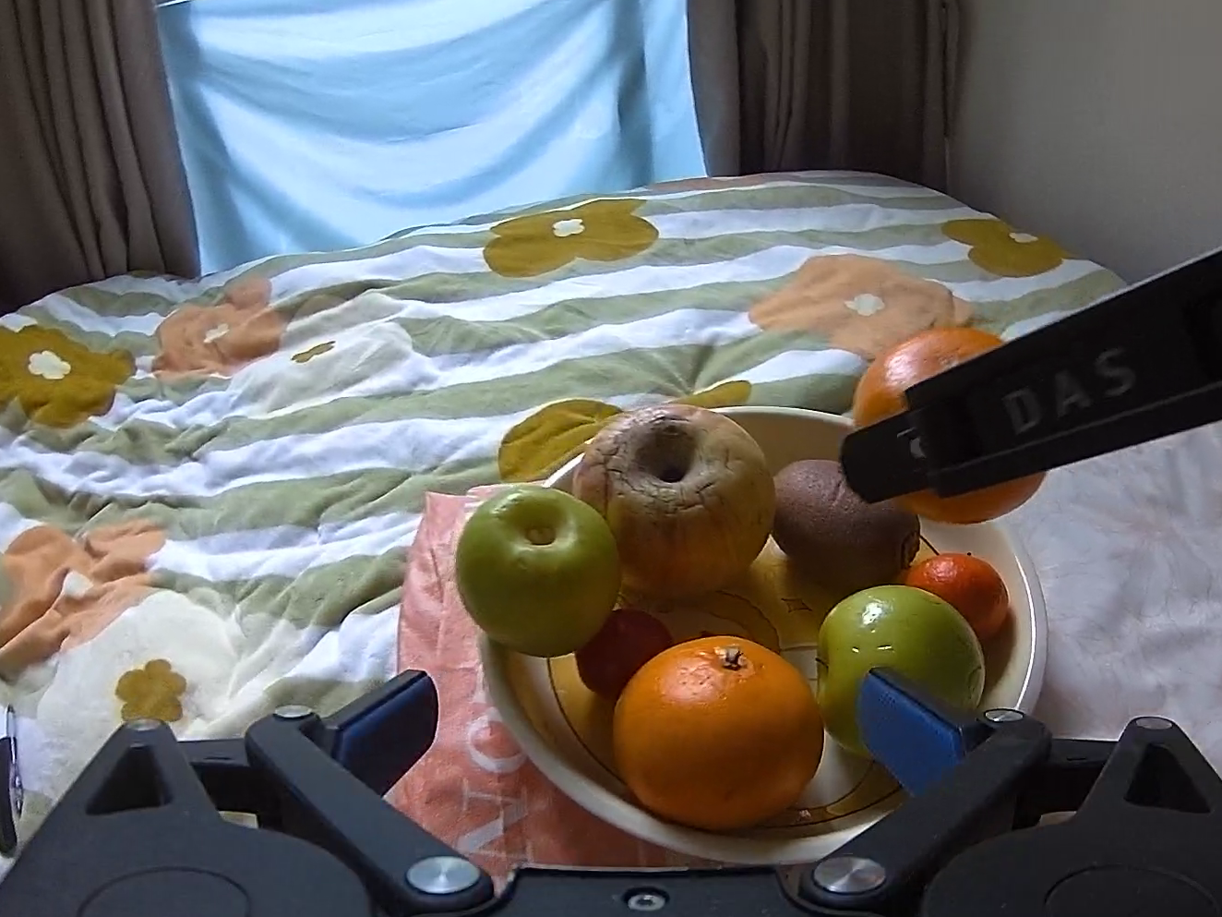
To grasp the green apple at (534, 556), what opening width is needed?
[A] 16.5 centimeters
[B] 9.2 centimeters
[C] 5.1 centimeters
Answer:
C
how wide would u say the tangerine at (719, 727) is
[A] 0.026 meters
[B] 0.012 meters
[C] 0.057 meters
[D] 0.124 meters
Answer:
C
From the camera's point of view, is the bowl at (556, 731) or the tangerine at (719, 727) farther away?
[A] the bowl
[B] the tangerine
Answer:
A
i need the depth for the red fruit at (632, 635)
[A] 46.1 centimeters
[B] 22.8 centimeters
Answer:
B
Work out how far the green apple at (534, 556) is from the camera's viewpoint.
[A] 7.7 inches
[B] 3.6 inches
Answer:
A
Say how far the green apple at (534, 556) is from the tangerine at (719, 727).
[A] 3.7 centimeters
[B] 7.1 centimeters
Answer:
B
